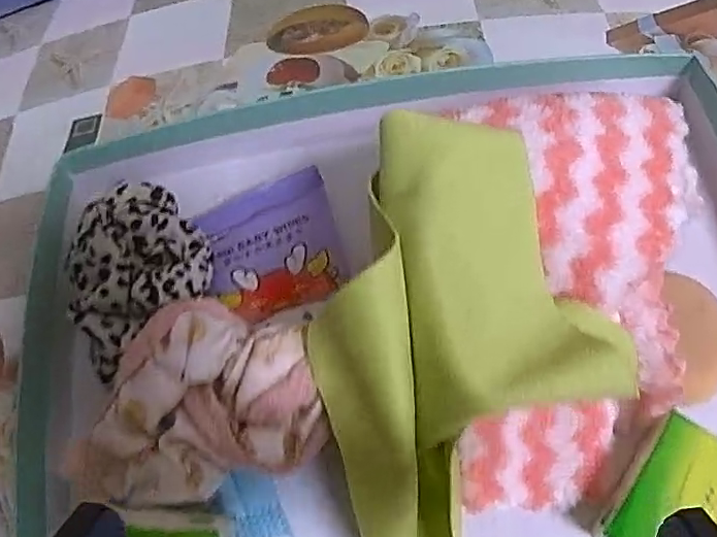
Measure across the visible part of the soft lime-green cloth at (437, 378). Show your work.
Real size ≈ 8.7 cm
Opposite edges: (326, 409), (621, 328)
Apparent size = √((621 − 326)² + (409 − 328)²) = 306 px
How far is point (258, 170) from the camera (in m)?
0.269
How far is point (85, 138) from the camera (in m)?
0.297
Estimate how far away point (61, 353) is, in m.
0.240
